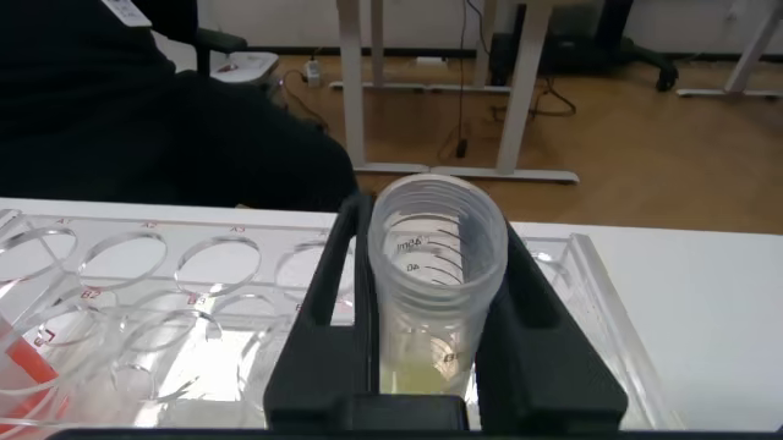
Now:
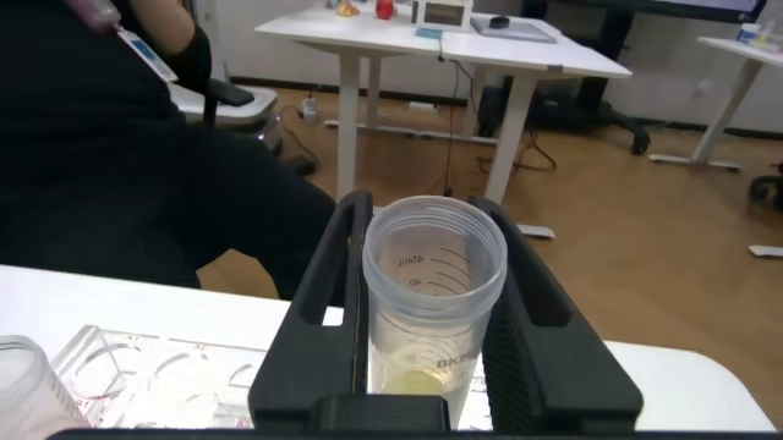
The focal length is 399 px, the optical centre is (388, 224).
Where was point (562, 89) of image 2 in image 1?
[578, 28]
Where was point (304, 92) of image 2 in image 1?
[305, 56]
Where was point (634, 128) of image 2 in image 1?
[660, 63]
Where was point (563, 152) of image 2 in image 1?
[582, 94]
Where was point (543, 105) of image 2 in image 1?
[558, 48]
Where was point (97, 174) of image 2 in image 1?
[81, 123]
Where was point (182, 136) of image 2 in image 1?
[173, 82]
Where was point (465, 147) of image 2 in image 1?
[477, 97]
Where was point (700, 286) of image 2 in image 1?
[740, 220]
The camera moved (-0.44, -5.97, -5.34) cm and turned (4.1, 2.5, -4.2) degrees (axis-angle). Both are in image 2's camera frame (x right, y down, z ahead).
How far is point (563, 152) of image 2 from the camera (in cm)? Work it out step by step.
Same point in image 1: (582, 94)
Lens distortion: small
Without the rotation = (582, 94) rotated by (-4.1, -2.5, 4.2) degrees = (565, 140)
Shift in y = 140 - 152 = -12 px
Pixels from centre = 140 - 224 = -84 px
Depth = (focal length · move down - pixels from centre · move ahead) / shift = (399 · (-5.97) - (-84) · (-5.34)) / (-12) = (-2382.03 - 448.56) / (-12) = -2830.59 / (-12) = 235.9 cm
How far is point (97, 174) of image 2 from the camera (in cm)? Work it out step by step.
Same point in image 1: (81, 123)
Lens distortion: small
Without the rotation = (81, 123) rotated by (-4.1, -2.5, 4.2) degrees = (66, 127)
Shift in y = 127 - 174 = -47 px
Pixels from centre = 127 - 224 = -97 px
Depth = (focal length · move down - pixels from centre · move ahead) / shift = (399 · (-5.97) - (-97) · (-5.34)) / (-47) = (-2382.03 - 517.98) / (-47) = -2900.01 / (-47) = 61.7 cm
